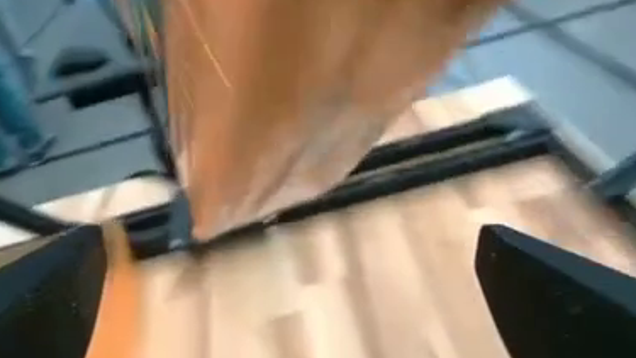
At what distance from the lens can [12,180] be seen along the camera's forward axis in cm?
265.1

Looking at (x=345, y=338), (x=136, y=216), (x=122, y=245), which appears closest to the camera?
(x=345, y=338)

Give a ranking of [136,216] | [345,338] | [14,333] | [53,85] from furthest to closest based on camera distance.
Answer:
[53,85] > [136,216] > [345,338] > [14,333]

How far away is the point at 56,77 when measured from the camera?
3.450ft

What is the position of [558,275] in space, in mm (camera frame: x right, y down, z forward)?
(36, 14, 89)

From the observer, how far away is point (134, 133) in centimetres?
280.2

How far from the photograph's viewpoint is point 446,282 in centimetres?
52.5

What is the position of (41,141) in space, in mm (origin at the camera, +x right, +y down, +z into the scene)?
(-1423, -190, 2682)

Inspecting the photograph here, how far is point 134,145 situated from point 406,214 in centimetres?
233.6

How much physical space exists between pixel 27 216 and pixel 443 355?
44.6 centimetres

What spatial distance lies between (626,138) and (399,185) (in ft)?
5.927

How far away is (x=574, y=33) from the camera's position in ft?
9.413

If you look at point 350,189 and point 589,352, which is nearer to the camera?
point 589,352

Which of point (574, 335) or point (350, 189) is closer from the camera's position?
point (574, 335)

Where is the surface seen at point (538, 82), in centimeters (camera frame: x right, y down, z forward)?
(96.9, -43.3, 257.1)

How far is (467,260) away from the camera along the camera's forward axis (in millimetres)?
541

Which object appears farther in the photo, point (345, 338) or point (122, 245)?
point (122, 245)

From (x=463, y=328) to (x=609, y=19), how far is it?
292.3cm

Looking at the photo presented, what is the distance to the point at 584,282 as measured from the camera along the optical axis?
3.37 inches

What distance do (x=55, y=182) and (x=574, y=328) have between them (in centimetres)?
278.2

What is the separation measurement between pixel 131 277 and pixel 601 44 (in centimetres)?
271.2

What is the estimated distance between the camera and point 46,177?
8.555ft

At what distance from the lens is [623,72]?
2499 millimetres
